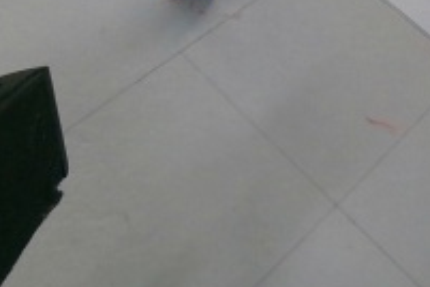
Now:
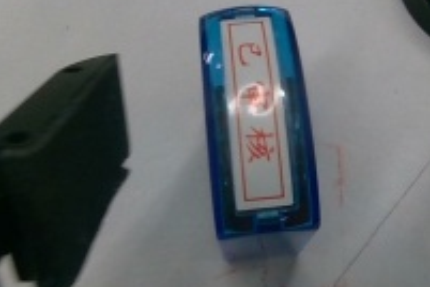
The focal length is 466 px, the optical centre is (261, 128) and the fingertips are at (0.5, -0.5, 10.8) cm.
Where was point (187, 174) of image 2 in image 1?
out of view
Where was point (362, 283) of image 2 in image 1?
[250, 16]
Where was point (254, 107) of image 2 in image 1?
out of view
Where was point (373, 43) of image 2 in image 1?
out of view
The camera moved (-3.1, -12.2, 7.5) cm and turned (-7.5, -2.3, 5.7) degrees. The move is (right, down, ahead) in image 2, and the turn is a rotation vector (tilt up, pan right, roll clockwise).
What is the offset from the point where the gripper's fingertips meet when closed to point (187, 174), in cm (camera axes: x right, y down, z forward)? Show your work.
Same point in image 1: out of view, so can't triangulate
Depth by eye ≈ 13.9 cm
Right of the camera = (x - centre x) * depth / focal length = (187 - 261) * 13.9 / 466 = -2.2 cm
Down from the camera = (y - centre y) * depth / focal length = (174 - 128) * 13.9 / 466 = 1.4 cm
Offset = (right, down, depth) - fingertips = (-2.2, 1.4, 13.9) - (0.5, -0.5, 10.8) = (-2.7, 1.9, 3.1) cm
Between the fingers? no
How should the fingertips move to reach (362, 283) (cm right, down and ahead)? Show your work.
Same point in image 1: (250, 16)
Lens distortion: small
Corrected for the turn = (250, 16) rotated by (7.5, 2.3, -5.7) degrees = (254, -50)
Disparity in y = -50 - 283 = -333 px
Pixels from centre = -50 - 128 = -178 px
Depth = (focal length * move down - pixels from centre * move ahead) / disparity = (466 * (-12.2) - (-178) * 7.5) / (-333) = (-5685.2 - (-1335)) / (-333) = -4350.2 / (-333) = 13.1 cm
Right of the camera = (x - centre x) * depth / focal length = (362 - 261) * 13.1 / 466 = 2.8 cm
Down from the camera = (y - centre y) * depth / focal length = (283 - 128) * 13.1 / 466 = 4.4 cm
Offset = (right, down, depth) - fingertips = (2.8, 4.4, 13.1) - (0.5, -0.5, 10.8) = (2.3, 4.9, 2.3) cm
Between the fingers? no
